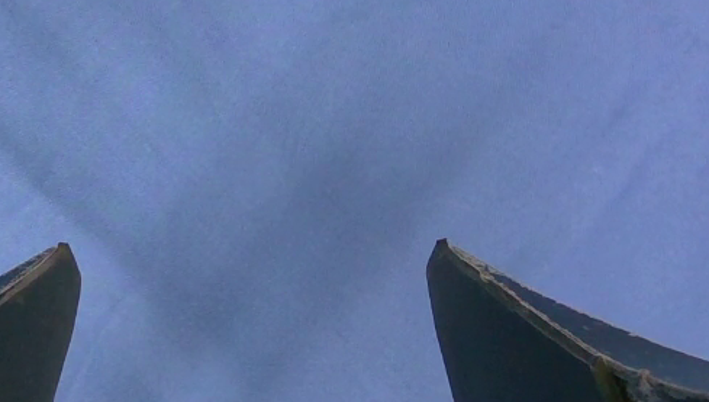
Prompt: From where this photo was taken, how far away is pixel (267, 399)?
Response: Roughly 8.8 inches from the viewpoint.

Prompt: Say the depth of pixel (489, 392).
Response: Around 4.6 inches.

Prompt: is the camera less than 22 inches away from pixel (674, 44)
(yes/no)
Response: yes

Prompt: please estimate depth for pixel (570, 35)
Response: 10.3 inches or so.

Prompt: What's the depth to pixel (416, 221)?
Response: Looks like 9.5 inches.

